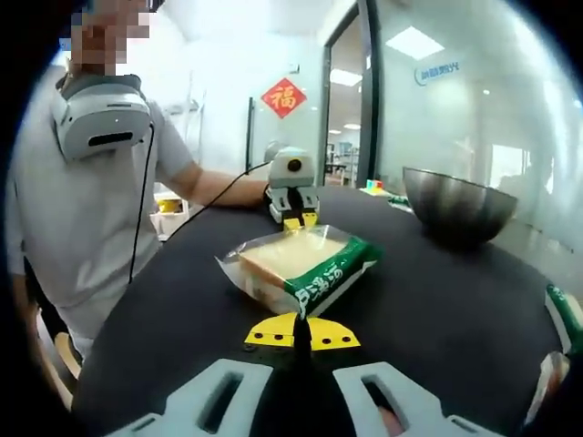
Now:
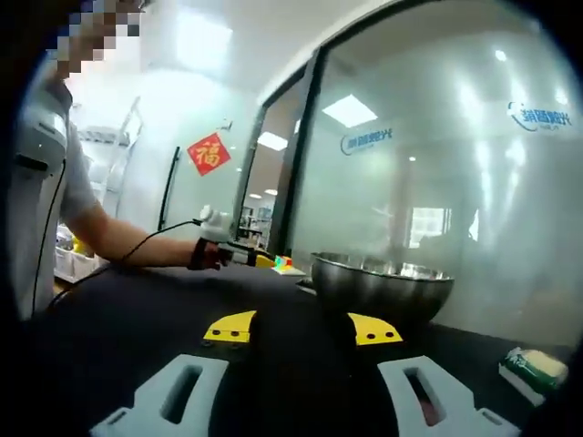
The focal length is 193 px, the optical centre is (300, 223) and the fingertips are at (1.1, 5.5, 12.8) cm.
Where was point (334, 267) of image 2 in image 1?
[422, 174]
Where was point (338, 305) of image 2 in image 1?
[423, 212]
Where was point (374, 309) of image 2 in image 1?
[450, 216]
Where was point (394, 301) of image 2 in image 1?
[469, 206]
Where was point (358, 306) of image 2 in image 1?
[439, 212]
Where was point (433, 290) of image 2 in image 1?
[499, 204]
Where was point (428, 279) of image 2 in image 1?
[497, 191]
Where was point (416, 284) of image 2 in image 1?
[487, 192]
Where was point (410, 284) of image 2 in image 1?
[482, 192]
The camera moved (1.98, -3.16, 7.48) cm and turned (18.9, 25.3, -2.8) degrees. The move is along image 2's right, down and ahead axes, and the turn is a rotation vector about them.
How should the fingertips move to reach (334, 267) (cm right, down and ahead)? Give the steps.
Same point in image 1: (422, 174)
Lens distortion: too large to triangulate
Estimated depth ≈ 26.1 cm
Right of the camera ≈ 4.8 cm
Down from the camera ≈ 6.1 cm
From the fingertips = (right, down, depth) - fingertips = (4.8, 6.1, 26.1) - (1.1, 5.5, 12.8) = (3.7, 0.6, 13.3) cm
Would the fingertips close on that exact spot? no
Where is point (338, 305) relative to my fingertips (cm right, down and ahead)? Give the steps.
Same point in image 1: (423, 212)
Lens distortion: too large to triangulate
Estimated depth ≈ 26.0 cm
Right of the camera ≈ 5.6 cm
Down from the camera ≈ 12.0 cm
From the fingertips = (right, down, depth) - fingertips = (5.6, 12.0, 26.0) - (1.1, 5.5, 12.8) = (4.5, 6.5, 13.2) cm
Would the fingertips close on that exact spot? no
